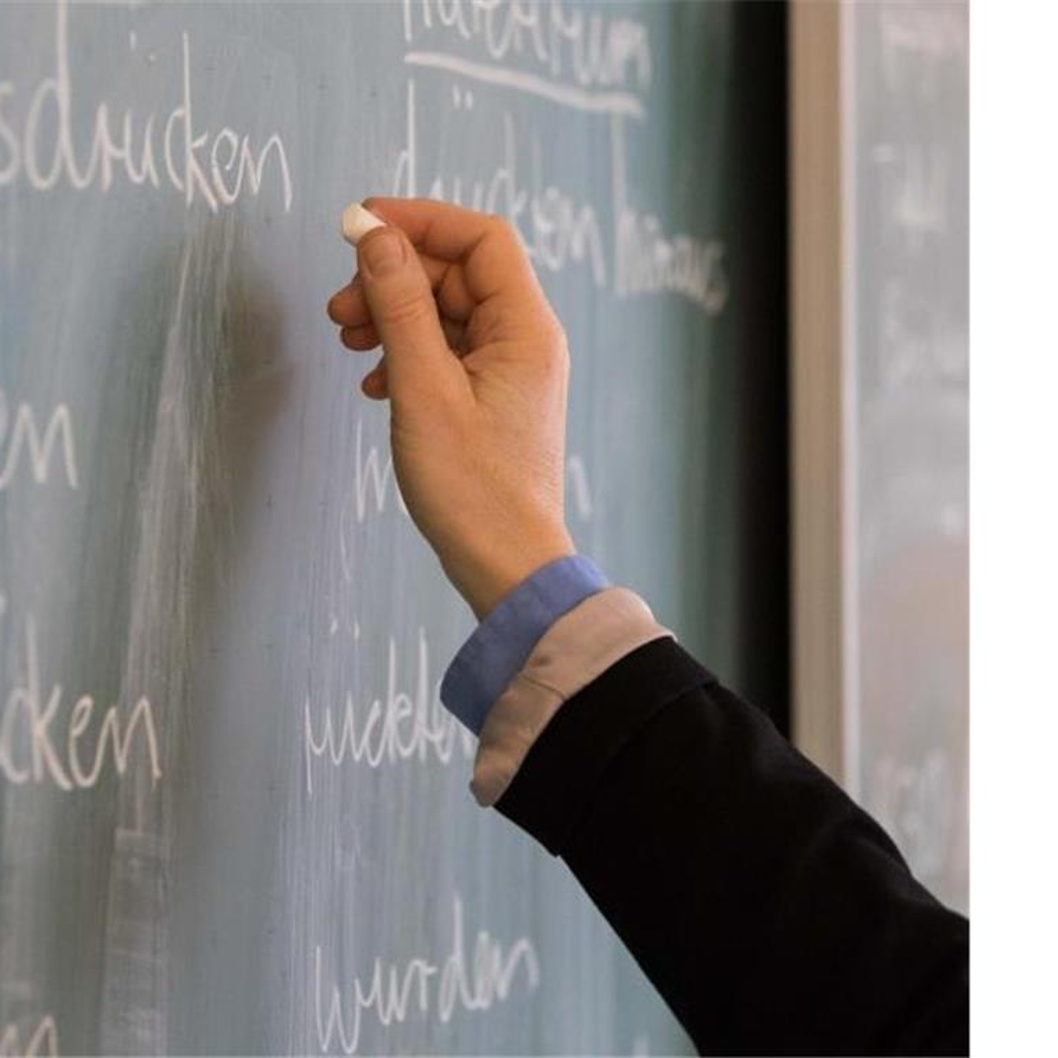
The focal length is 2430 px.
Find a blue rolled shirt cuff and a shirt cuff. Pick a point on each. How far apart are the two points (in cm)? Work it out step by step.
Blue rolled shirt cuff: pixel (514, 636), depth ≈ 90.8 cm
Shirt cuff: pixel (557, 681), depth ≈ 89.0 cm
Gap in the image plane ≈ 2.1 cm
Depth gap = 90.8 − 89.0 = 1.8 cm
Distance = √(gap in the image plane² + depth gap²) = √(2.1² + 1.8²) = 2.8 cm
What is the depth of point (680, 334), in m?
1.15
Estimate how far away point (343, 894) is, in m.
1.01
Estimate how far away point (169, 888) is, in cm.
94.7
